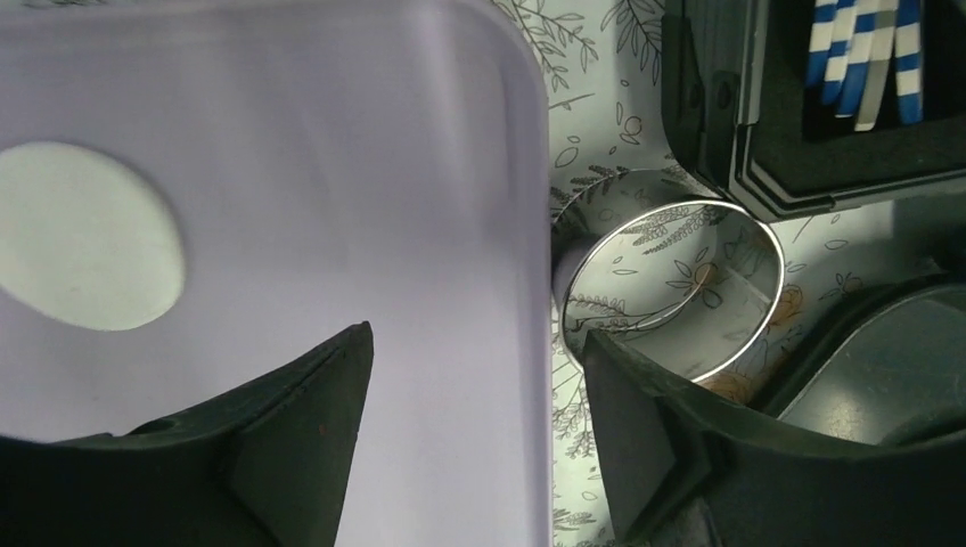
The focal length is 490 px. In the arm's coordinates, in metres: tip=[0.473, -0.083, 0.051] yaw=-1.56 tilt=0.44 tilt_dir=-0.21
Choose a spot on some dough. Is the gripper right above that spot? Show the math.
Dough: at (91, 253)
Spot straight below the gripper: (470, 291)
Offset right in the picture ≈ -0.125 m
Offset up in the picture ≈ 0.019 m
Picture right, in the arm's axes = (cos(yaw), sin(yaw)) = (cos(-1.56), sin(-1.56)) = (0.011, -1.000)
Picture up, in the arm's axes = (-sin(yaw), cos(yaw)) = (1.000, 0.011)
Move = offset right × picture right + offset up × picture up = -0.125 × (0.011, -1.000) + 0.019 × (1.000, 0.011) = (0.018, 0.125) m
Goal = tip + move = (0.473, -0.083) + (0.018, 0.125) = (0.491, 0.042) m
Distance to move = √(0.018² + 0.125²) = 0.126 m
Lined up (within 0.02 m)? 0.126 ≥ 0.02, so no
